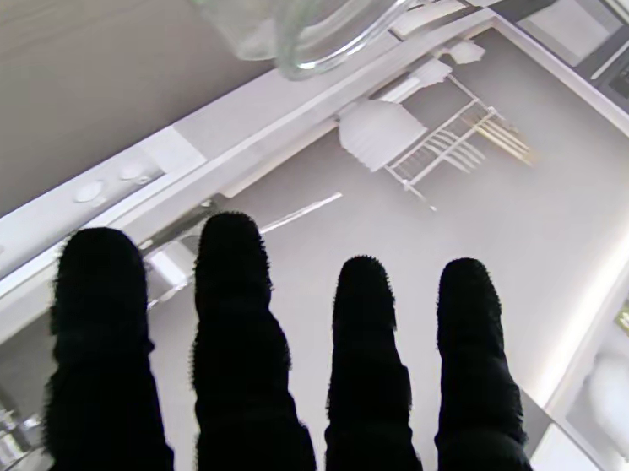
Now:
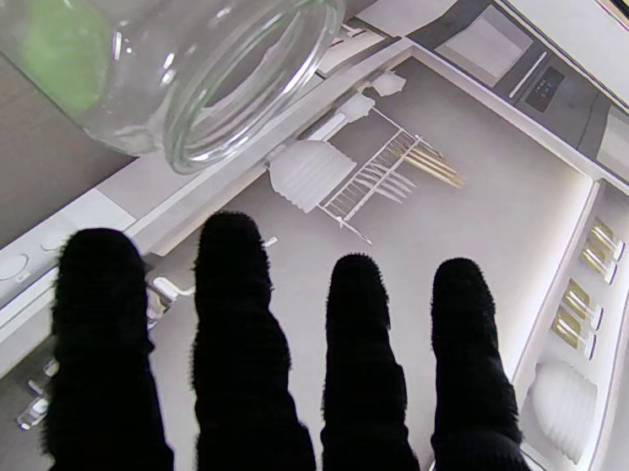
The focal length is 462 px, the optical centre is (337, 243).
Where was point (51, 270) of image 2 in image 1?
[124, 200]
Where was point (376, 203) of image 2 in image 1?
[443, 170]
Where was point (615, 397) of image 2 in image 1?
out of view
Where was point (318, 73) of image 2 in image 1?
[396, 34]
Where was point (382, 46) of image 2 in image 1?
[462, 14]
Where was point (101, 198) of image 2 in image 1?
[177, 137]
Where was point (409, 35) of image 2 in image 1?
[492, 6]
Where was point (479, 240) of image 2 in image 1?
[547, 220]
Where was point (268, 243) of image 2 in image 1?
[331, 198]
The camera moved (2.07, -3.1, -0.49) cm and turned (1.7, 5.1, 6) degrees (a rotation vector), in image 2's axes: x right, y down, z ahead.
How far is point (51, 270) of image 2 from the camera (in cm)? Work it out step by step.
Match in image 1: (124, 200)
Lens distortion: small
Without the rotation = (124, 200) rotated by (-1.7, -5.1, -6) degrees = (70, 238)
Shift in y = 238 − 270 = -32 px
Pixels from centre = 238 − 243 = -5 px
Depth = (focal length × move down − pixels from centre × move ahead) / shift = (462 × (-3.1) − (-5) × (-0.49)) / (-32) = (-1432.2 − 2.45) / (-32) = -1434.65 / (-32) = 44.8 cm
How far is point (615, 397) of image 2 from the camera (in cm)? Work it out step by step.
Match in image 1: out of view, so can't triangulate
Depth by eye ≈ 55.9 cm
